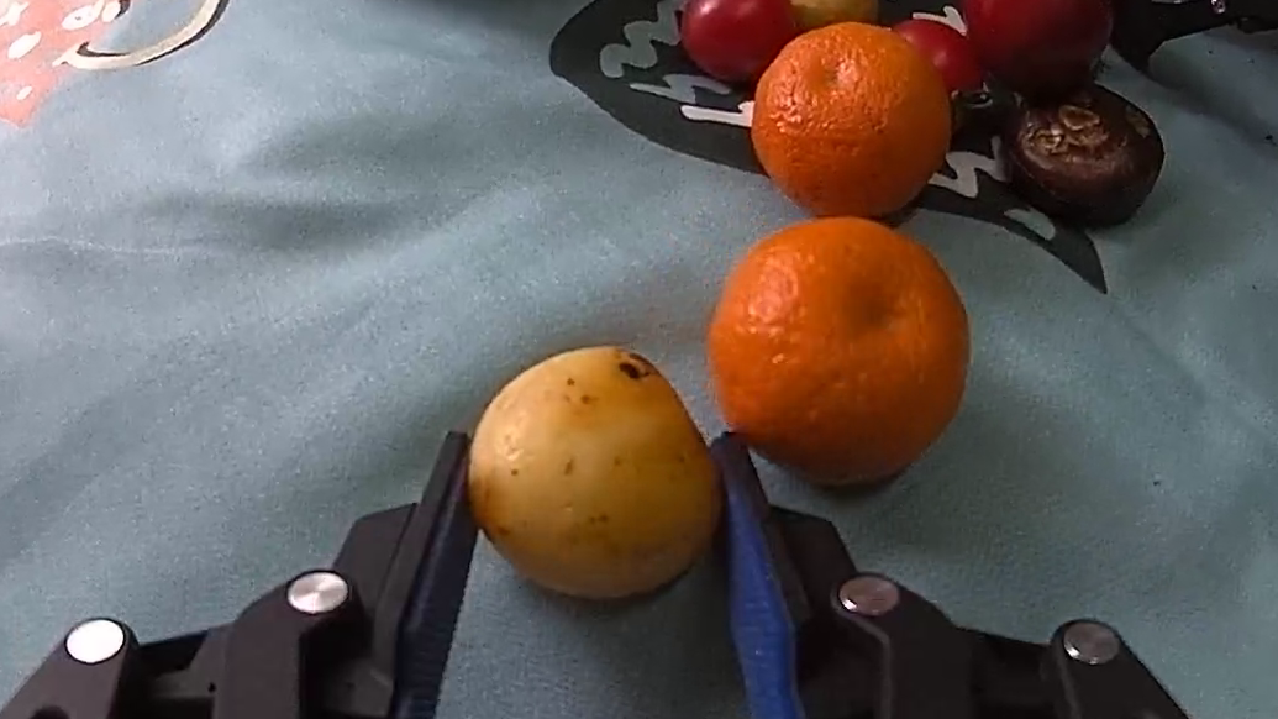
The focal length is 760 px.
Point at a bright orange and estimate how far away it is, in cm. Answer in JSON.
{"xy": [839, 352], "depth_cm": 10.9}
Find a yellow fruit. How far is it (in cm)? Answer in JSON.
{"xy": [594, 507], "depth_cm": 9.9}
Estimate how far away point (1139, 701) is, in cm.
5.2
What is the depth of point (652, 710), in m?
0.11
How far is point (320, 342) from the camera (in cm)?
15.5
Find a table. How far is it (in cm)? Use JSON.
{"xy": [122, 266], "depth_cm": 16.9}
